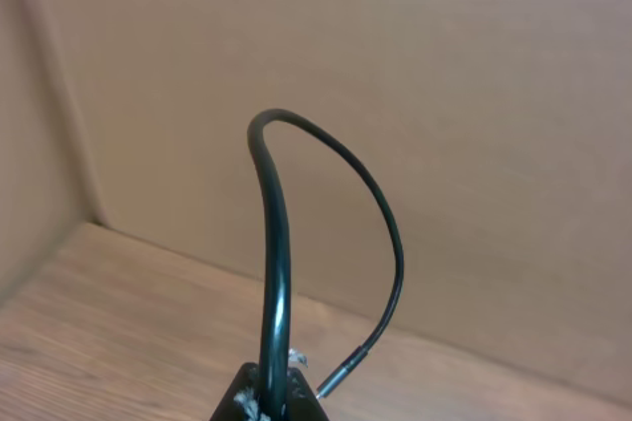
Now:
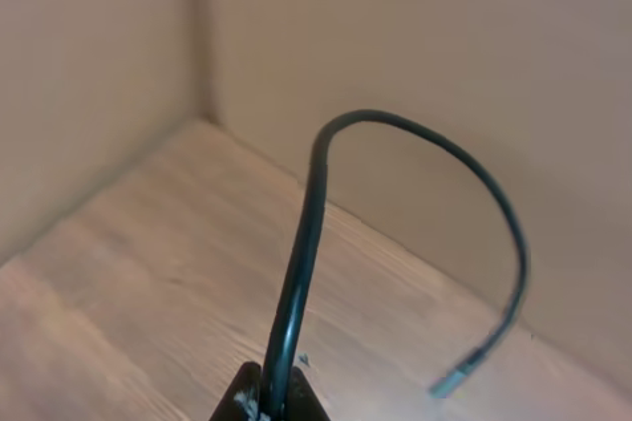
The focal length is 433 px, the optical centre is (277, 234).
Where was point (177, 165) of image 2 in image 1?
[71, 269]
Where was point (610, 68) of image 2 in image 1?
[369, 123]
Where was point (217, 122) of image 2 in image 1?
[102, 223]
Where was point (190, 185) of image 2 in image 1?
[87, 284]
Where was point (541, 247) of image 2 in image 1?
[385, 261]
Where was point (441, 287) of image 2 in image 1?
[329, 316]
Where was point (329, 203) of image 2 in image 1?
[219, 269]
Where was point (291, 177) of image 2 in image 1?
[182, 257]
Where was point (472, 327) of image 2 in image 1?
[361, 343]
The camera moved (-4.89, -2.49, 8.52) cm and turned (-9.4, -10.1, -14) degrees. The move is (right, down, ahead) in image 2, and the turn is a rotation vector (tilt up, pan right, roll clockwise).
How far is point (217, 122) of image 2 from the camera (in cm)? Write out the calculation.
In image 1: (102, 223)
Lens distortion: small
With the camera's turn undone = (102, 223) rotated by (9.4, 10.1, 14) degrees = (198, 122)
Disparity in x = 198 - 217 = -19 px
Pixels from centre = 198 - 277 = -79 px
Depth = (focal length · move right - pixels from centre · move ahead) / disparity = (433 · (-4.89) - (-79) · 8.52) / (-19) = (-2117.37 - (-673.08)) / (-19) = -1444.29 / (-19) = 76.0 cm
